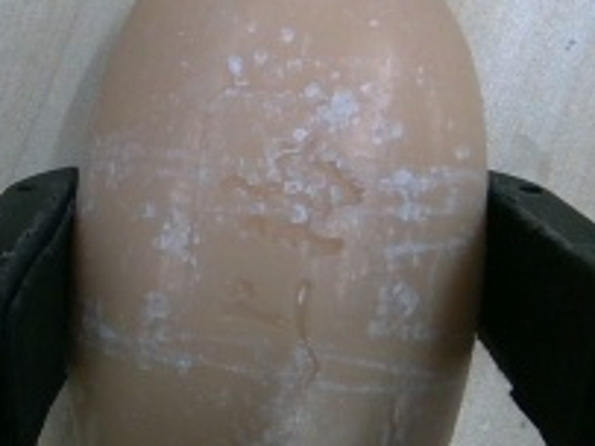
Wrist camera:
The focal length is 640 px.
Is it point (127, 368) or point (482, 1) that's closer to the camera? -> point (127, 368)
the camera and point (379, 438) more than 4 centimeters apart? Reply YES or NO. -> YES
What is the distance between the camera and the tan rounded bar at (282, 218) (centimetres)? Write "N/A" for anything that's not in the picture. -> 7.3 centimeters
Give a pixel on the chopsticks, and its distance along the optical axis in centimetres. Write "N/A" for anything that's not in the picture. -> N/A
